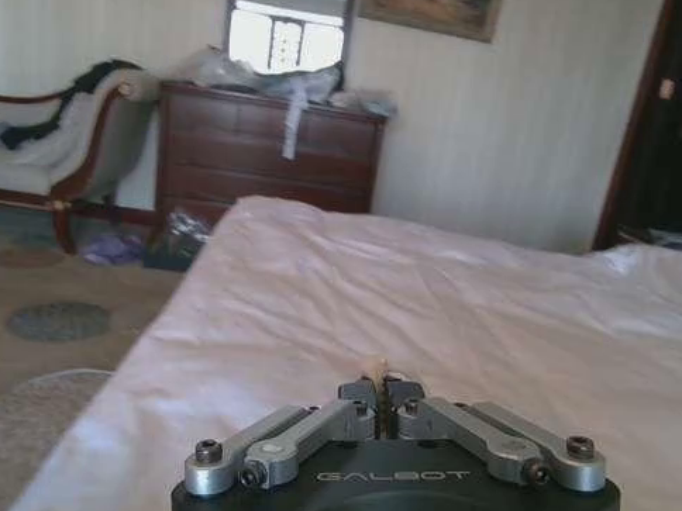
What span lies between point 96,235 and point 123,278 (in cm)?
59.2

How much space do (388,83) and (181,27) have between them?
4.036 feet

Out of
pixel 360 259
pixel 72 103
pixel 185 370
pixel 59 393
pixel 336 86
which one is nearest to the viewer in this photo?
pixel 185 370

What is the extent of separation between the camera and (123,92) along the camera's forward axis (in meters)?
2.561

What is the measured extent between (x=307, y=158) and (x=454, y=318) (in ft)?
7.111

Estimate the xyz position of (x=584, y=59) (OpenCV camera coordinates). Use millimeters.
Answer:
(1475, -1188, 3356)

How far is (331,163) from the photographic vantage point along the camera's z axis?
297.1 centimetres

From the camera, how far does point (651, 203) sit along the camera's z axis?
11.119 feet

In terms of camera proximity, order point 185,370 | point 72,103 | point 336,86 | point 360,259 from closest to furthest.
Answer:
point 185,370 < point 360,259 < point 72,103 < point 336,86

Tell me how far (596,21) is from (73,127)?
2974 mm

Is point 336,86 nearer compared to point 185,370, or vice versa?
point 185,370

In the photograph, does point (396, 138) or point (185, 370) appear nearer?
point (185, 370)

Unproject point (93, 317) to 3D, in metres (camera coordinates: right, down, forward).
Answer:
(-0.938, 0.236, 2.107)

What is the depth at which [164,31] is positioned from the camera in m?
3.169

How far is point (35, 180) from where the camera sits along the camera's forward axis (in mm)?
2647

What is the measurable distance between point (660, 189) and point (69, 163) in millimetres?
3313

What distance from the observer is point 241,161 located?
2.937m

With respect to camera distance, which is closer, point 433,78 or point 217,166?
point 217,166

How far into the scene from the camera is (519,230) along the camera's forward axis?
3.624 meters

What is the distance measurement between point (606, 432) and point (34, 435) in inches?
53.80

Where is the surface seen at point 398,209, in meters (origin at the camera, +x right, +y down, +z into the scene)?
(0.364, -0.295, 3.546)

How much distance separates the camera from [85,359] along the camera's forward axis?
1.804 meters

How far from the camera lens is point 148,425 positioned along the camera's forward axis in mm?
512
